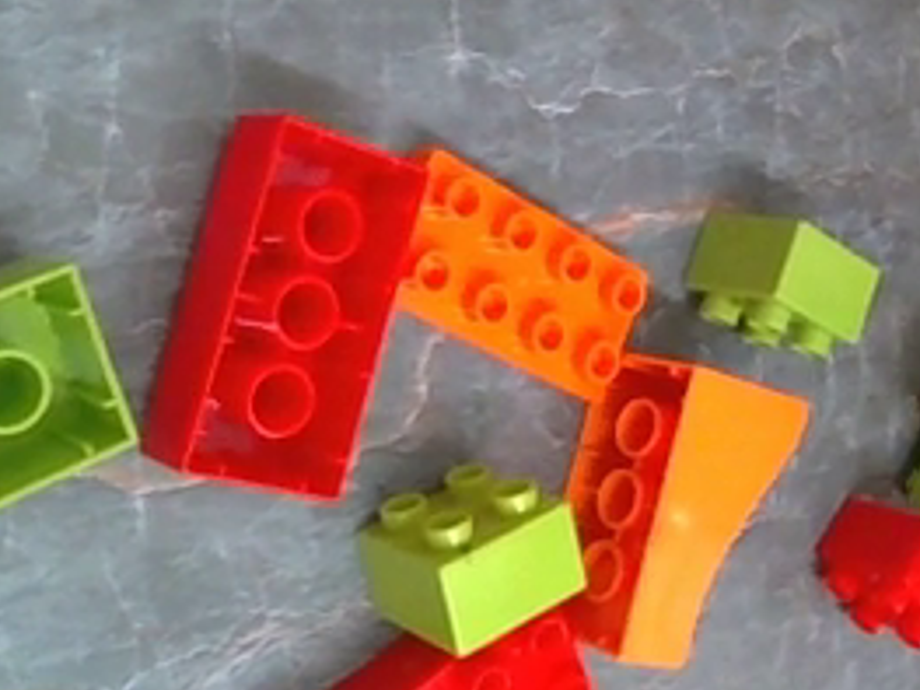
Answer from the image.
> Would a rightward swipe starting at the orange lego at (505, 274), as seen by the camera, head toward the small red plastic brick at (271, 359)?
no
> Which direction, right or left, is a sideways-moving arm going if it passes over the small red plastic brick at (271, 359) before the orange lego at (505, 274)?
right
